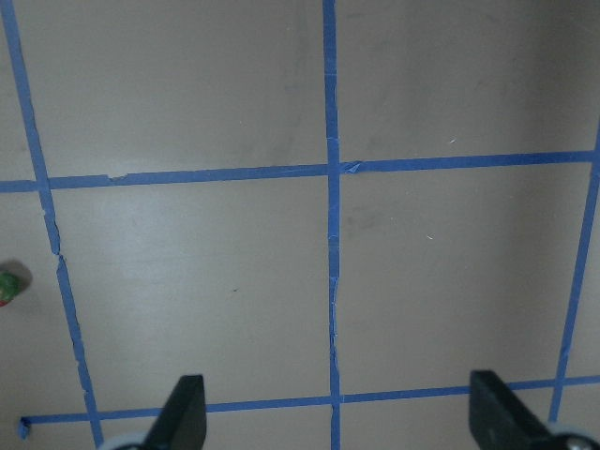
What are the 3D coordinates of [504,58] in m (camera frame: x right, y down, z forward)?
(0.164, -0.135, 0.350)

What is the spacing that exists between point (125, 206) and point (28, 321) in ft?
0.48

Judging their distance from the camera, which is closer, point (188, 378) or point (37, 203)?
point (188, 378)

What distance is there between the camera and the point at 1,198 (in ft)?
1.18

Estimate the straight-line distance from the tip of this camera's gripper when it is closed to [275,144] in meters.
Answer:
0.24

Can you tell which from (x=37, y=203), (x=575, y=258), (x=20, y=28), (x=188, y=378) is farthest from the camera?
(x=575, y=258)

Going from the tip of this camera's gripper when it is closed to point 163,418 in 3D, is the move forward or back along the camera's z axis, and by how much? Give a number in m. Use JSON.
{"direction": "back", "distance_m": 0.043}

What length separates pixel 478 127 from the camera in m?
0.37

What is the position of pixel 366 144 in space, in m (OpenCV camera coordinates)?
(0.054, -0.069, 0.365)

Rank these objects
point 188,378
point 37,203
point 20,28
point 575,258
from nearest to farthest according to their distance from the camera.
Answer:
point 188,378
point 20,28
point 37,203
point 575,258

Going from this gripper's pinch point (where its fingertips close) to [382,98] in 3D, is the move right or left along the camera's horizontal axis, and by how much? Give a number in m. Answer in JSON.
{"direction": "right", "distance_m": 0.053}

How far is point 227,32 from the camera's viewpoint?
332 mm

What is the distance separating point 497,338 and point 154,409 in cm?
35.0

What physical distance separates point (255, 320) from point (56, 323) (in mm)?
182

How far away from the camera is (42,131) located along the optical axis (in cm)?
34.7

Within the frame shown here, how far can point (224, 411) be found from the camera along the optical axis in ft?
1.45

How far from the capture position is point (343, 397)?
0.44m

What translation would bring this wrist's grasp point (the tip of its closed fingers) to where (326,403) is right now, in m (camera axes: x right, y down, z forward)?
(0.014, 0.124, 0.285)

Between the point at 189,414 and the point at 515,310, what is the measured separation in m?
0.38

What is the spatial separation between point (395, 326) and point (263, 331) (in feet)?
0.42

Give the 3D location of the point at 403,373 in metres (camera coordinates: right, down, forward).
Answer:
(0.103, 0.149, 0.439)

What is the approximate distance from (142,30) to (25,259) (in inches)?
8.64

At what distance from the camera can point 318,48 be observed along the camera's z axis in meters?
0.34

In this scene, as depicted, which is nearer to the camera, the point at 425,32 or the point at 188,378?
the point at 188,378

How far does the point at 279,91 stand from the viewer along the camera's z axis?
34.8 cm

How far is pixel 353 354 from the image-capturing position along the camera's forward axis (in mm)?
429

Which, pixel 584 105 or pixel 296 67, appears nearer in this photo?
pixel 296 67
